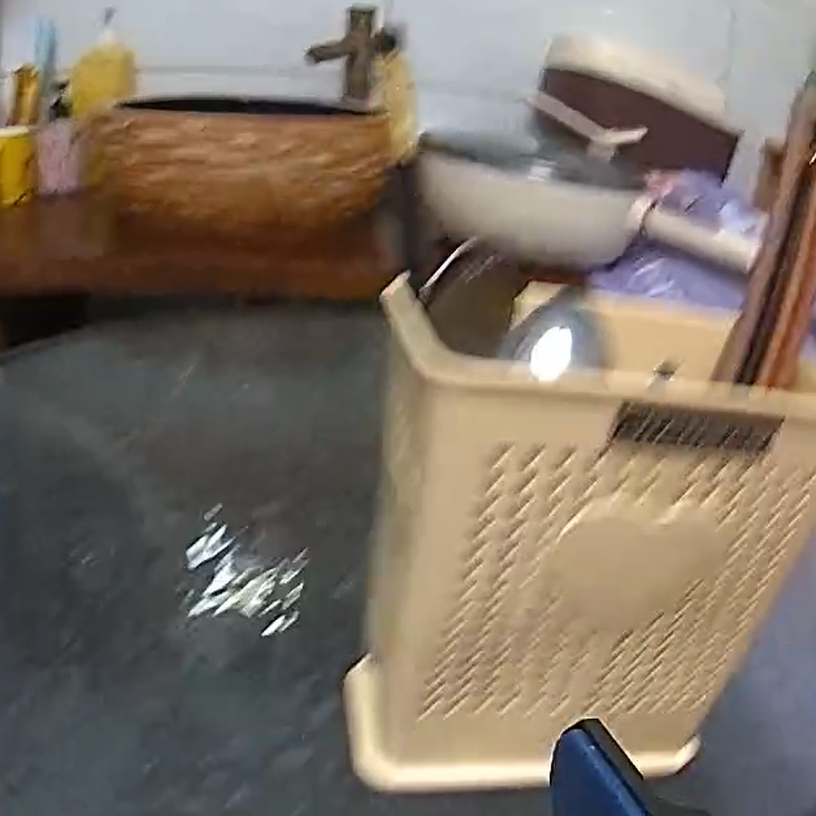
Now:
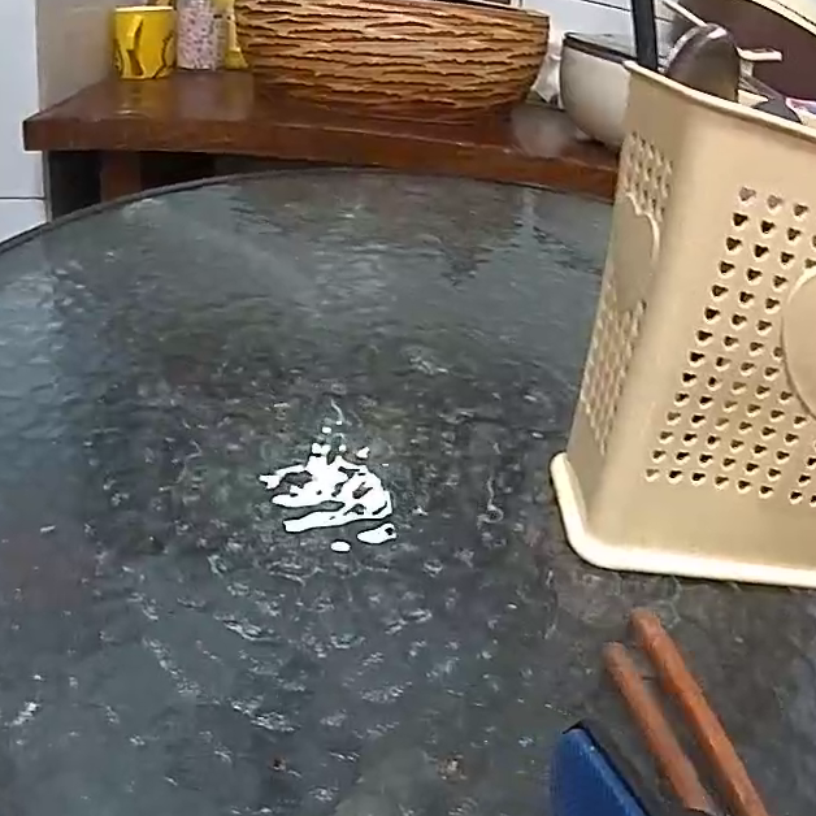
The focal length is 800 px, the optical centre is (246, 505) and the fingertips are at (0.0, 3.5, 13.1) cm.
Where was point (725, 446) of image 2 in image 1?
[504, 678]
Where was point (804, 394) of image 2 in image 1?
[588, 620]
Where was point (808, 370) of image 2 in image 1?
[588, 602]
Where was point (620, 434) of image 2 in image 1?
[394, 674]
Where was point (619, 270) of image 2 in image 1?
[394, 508]
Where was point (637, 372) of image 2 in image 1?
[402, 622]
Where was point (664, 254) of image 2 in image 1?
[417, 520]
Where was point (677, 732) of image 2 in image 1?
out of view
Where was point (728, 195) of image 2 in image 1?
[480, 460]
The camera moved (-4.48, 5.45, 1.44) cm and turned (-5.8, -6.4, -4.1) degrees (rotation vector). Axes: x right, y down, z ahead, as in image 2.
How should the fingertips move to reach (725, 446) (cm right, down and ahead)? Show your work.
Match in image 1: (504, 678)
Lens distortion: too large to triangulate
Estimated depth ≈ 21.6 cm
Right of the camera ≈ 14.9 cm
Down from the camera ≈ -1.8 cm
From the fingertips = (right, down, depth) - fingertips = (14.9, -1.8, 21.6) - (0.0, 3.5, 13.1) = (14.9, -5.3, 8.5) cm
Is that point where the fingertips would close? no
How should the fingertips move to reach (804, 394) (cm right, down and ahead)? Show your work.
Match in image 1: (588, 620)
Lens distortion: too large to triangulate
Estimated depth ≈ 19.5 cm
Right of the camera ≈ 16.7 cm
Down from the camera ≈ -3.3 cm
From the fingertips = (right, down, depth) - fingertips = (16.7, -3.3, 19.5) - (0.0, 3.5, 13.1) = (16.7, -6.8, 6.4) cm
Is that point where the fingertips would close? no
